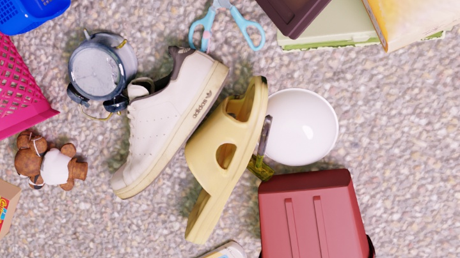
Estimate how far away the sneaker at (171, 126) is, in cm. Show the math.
Edges: (218, 60), (113, 192)
Actual span parallel to the image plane ≈ 22.5 cm
Span in pixels = √((218 - 113)² + (192 - 60)²) = 169 px
Focal length ≈ 590 px
Distance from the camera = focal length × actual span / span in pixels = 590 × 22.5 / 169 = 78.6 cm
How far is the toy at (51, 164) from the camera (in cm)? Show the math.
Edges: (14, 163), (87, 163)
Actual span parallel to the image plane ≈ 10.8 cm
Span in pixels = 87 - 14 = 73 px
Distance from the camera = focal length × actual span / span in pixels = 590 × 10.8 / 73 = 87.3 cm
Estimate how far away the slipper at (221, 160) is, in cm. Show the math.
Edges: (266, 79), (185, 233)
Actual span parallel to the image plane ≈ 22.8 cm
Span in pixels = √((266 - 185)² + (233 - 79)²) = 174 px
Distance from the camera = focal length × actual span / span in pixels = 590 × 22.8 / 174 = 77.3 cm
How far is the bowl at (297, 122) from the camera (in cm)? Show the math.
Edges: (301, 88), (301, 166)
Actual span parallel to the image plane ≈ 10.0 cm
Span in pixels = 166 - 88 = 78 px
Distance from the camera = focal length × actual span / span in pixels = 590 × 10.0 / 78 = 75.6 cm
